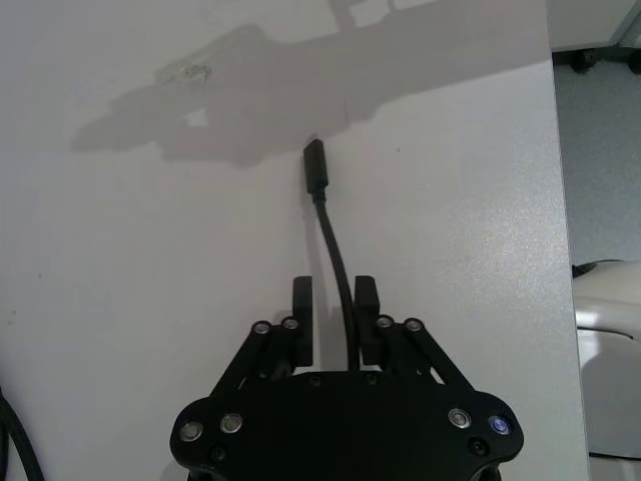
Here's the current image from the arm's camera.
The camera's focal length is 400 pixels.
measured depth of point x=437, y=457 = 9.3 cm
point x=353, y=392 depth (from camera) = 11.0 cm
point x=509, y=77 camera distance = 23.1 cm
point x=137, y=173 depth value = 21.6 cm
